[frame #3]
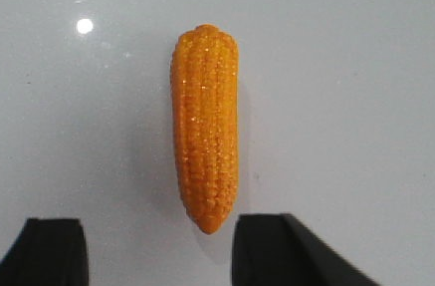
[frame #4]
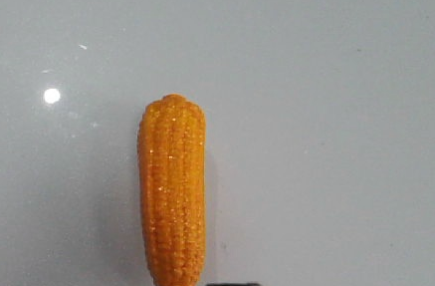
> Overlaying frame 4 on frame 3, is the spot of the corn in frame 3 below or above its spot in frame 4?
above
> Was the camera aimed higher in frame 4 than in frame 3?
yes
